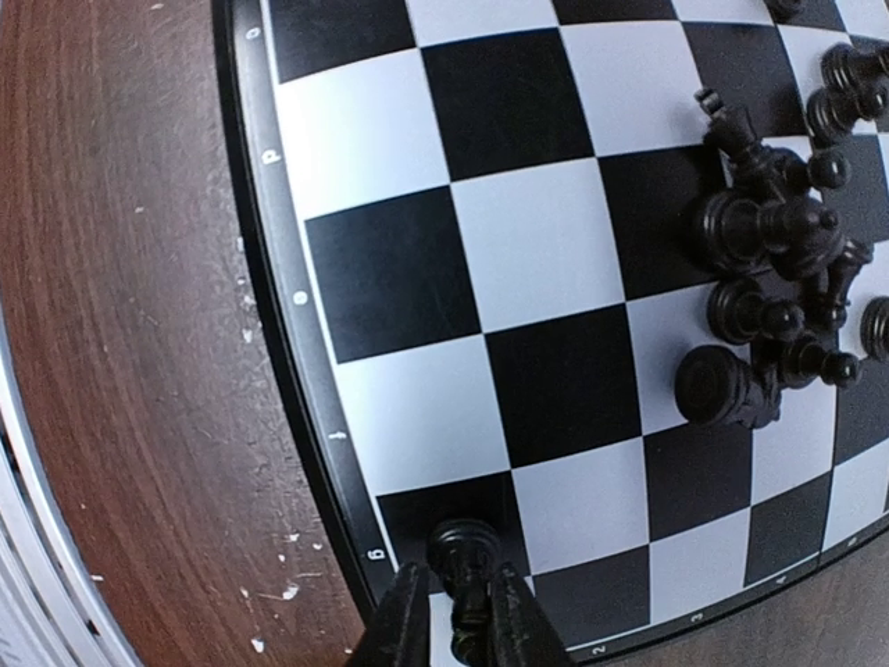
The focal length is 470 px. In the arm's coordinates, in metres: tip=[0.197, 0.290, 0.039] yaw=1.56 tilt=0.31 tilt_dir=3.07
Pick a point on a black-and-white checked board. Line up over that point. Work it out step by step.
Black-and-white checked board: at (479, 173)
Going straight down, the gripper lands at: (458, 551)
Offset right in the image ≈ 0.007 m
Offset up in the image ≈ 0.085 m
Image right, in the arm's axes = (cos(yaw), sin(yaw)) = (cos(1.56), sin(1.56)) = (0.011, 1.000)
Image up, in the arm's axes = (-sin(yaw), cos(yaw)) = (-1.000, 0.011)
Move = offset right × image right + offset up × image up = 0.007 × (0.011, 1.000) + 0.085 × (-1.000, 0.011) = (-0.085, 0.008) m
New position = tip + move = (0.197, 0.290) + (-0.085, 0.008) = (0.112, 0.298) m
Distance to move = √((-0.085)² + 0.008²) = 0.085 m
Lined up to begin with (within 0.02 m)? 0.085 ≥ 0.02, so no
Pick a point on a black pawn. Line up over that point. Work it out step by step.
Black pawn: at (742, 316)
Going straight down, the gripper lands at: (458, 551)
Offset right in the image ≈ 0.062 m
Offset up in the image ≈ 0.056 m
Image right, in the arm's axes = (cos(yaw), sin(yaw)) = (cos(1.56), sin(1.56)) = (0.011, 1.000)
Image up, in the arm's axes = (-sin(yaw), cos(yaw)) = (-1.000, 0.011)
Move = offset right × image right + offset up × image up = 0.062 × (0.011, 1.000) + 0.056 × (-1.000, 0.011) = (-0.055, 0.063) m
New position = tip + move = (0.197, 0.290) + (-0.055, 0.063) = (0.142, 0.353) m
Distance to move = √((-0.055)² + 0.063²) = 0.084 m
Lined up to begin with (within 0.02 m)? 0.084 ≥ 0.02, so no
